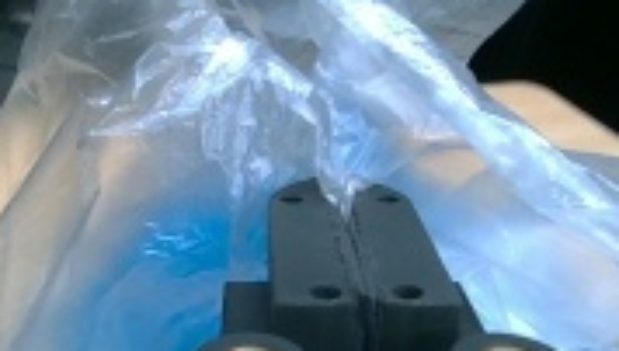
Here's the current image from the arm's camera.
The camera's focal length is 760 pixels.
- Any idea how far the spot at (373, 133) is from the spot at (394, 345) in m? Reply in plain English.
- The straight-line distance between the spot at (373, 133) and the spot at (394, 345) is 0.068 m.
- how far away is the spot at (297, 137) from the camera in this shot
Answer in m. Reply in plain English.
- From the lens, the spot at (297, 137) is about 0.132 m away.
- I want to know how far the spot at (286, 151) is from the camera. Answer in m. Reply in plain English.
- The z-distance from the camera to the spot at (286, 151) is 0.131 m.
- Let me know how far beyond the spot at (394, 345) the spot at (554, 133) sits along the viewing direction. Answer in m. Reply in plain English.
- Compared with the spot at (394, 345), the spot at (554, 133) is farther from the lens by 0.609 m.
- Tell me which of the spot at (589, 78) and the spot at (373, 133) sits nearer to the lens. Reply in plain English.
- For the spot at (589, 78) versus the spot at (373, 133), closer to the camera is the spot at (373, 133).
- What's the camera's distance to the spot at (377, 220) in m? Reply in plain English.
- The spot at (377, 220) is at a depth of 0.102 m.
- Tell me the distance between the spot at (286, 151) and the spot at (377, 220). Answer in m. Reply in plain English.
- The segment joining the spot at (286, 151) and the spot at (377, 220) has a length of 0.033 m.
